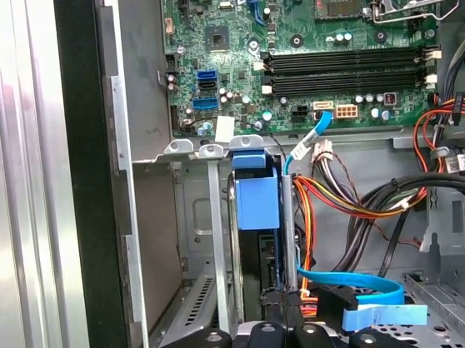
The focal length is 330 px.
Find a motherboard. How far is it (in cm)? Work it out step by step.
Pixel: (267, 52)
Edges: (166, 57), (435, 57)
Size in the image = 435 - 166 = 269 px
Actual size ≈ 23.3 cm
Depth = focal length × actual size / size in the image = 330 × 23.3 / 269 = 28.6 cm
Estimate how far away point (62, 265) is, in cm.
33.7
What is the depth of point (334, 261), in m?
0.322
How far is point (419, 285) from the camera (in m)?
0.284
